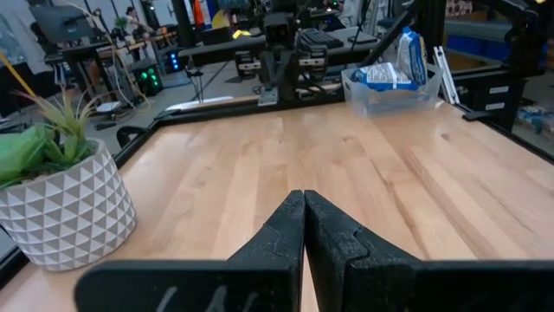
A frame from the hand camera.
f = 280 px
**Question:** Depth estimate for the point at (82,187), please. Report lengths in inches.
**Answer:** 12.5 in

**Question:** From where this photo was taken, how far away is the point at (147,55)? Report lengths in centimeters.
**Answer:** 511.8 cm

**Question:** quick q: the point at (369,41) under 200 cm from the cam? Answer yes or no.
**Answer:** Yes

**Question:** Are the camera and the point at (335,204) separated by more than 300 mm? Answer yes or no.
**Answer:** Yes

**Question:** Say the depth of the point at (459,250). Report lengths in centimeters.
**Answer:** 28.7 cm

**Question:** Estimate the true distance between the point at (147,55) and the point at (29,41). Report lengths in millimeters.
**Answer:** 1712 mm

